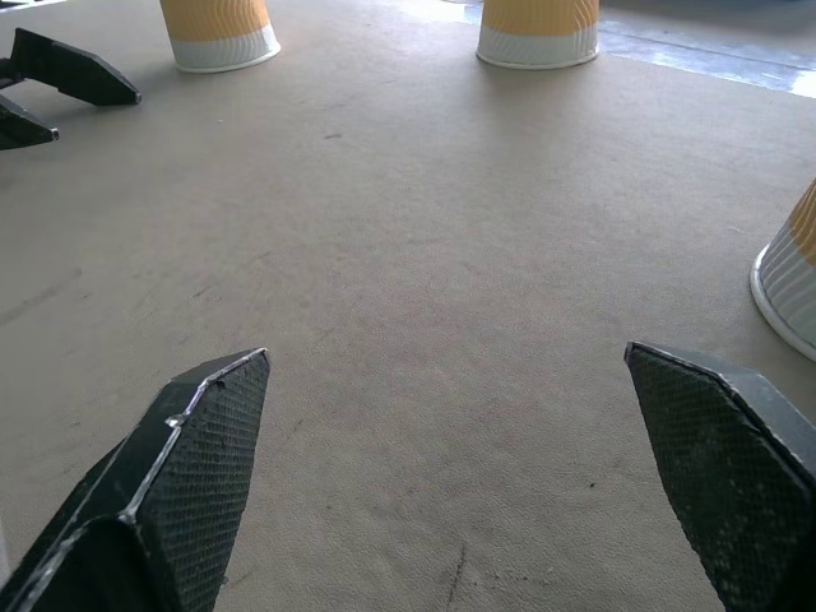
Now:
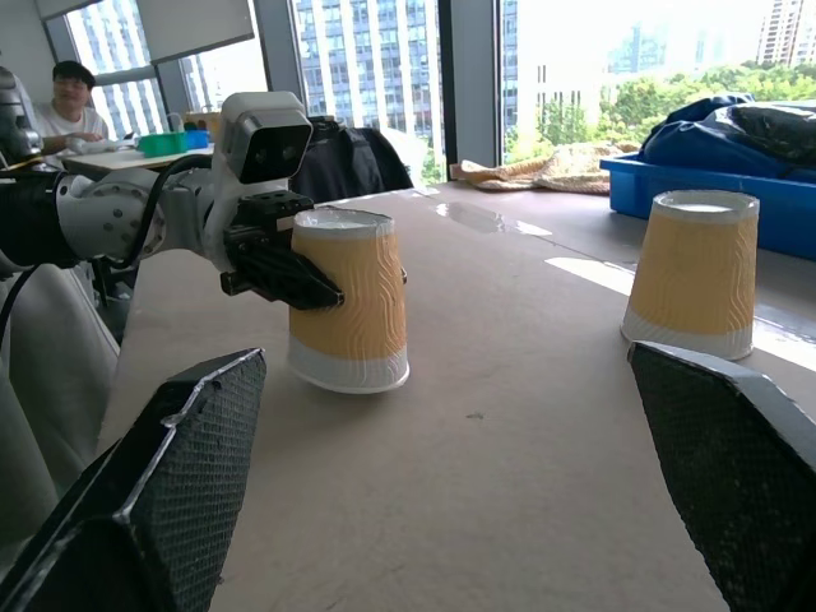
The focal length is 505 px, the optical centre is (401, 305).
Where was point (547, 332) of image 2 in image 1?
[403, 64]
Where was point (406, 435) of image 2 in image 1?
[262, 163]
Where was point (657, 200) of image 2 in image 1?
out of view
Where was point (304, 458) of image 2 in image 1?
[151, 198]
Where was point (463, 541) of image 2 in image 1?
[330, 228]
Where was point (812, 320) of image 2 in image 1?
[649, 25]
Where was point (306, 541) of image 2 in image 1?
[166, 258]
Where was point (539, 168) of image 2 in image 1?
out of view
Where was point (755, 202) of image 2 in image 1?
out of view
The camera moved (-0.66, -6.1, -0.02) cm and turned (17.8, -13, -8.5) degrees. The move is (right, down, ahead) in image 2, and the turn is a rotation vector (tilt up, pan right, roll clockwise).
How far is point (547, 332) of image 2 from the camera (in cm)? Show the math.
Match in image 1: (403, 64)
Lens distortion: small
With the camera's turn undone = (403, 64) rotated by (-17.8, 13, 8.5) degrees = (537, 243)
Disparity in y = 243 − 332 = -89 px
Pixels from centre = 243 − 305 = -62 px
Depth = (focal length × move down − pixels from centre × move ahead) / disparity = (505 × (-6.1) − (-62) × (-0.02)) / (-89) = (-3080.5 − 1.24) / (-89) = -3081.74 / (-89) = 34.6 cm
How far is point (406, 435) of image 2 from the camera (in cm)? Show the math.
Match in image 1: (262, 163)
Lens distortion: small
With the camera's turn undone = (262, 163) rotated by (-17.8, 13, 8.5) degrees = (393, 316)
Disparity in y = 316 − 435 = -119 px
Pixels from centre = 316 − 305 = 11 px
Depth = (focal length × move down − pixels from centre × move ahead) / disparity = (505 × (-6.1) − 11 × (-0.02)) / (-119) = (-3080.5 − (-0.22)) / (-119) = -3080.28 / (-119) = 25.9 cm
